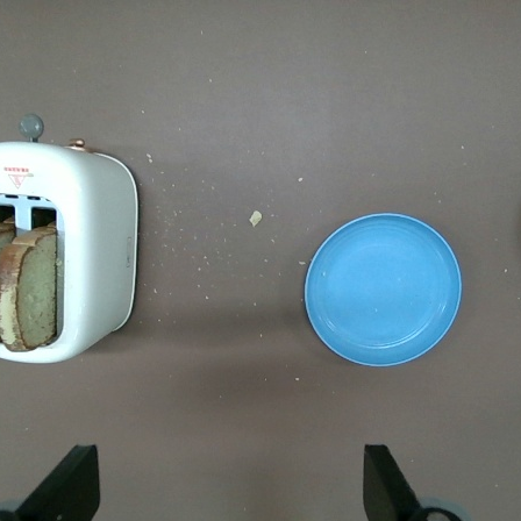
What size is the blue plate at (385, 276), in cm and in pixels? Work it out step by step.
Physical size ≈ 19.8 cm
Edges: (305, 290), (461, 290)
Size in pixels = 461 - 305 = 156 px
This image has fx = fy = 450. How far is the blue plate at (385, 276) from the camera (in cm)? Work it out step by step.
Depth = focal length × physical size / size in pixels = 450 × 19.8 / 156 = 57.1 cm
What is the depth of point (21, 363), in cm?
63.3
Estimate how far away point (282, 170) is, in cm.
57.5
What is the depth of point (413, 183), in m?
0.572
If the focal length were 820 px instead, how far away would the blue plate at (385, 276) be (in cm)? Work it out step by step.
Depth = focal length × physical size / size in pixels = 820 × 19.8 / 156 = 104.1 cm
